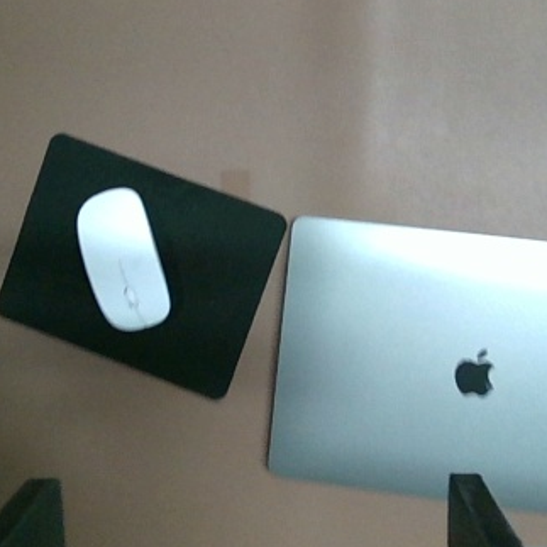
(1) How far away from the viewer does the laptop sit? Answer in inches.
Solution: 19.9 inches
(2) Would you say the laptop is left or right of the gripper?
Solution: right
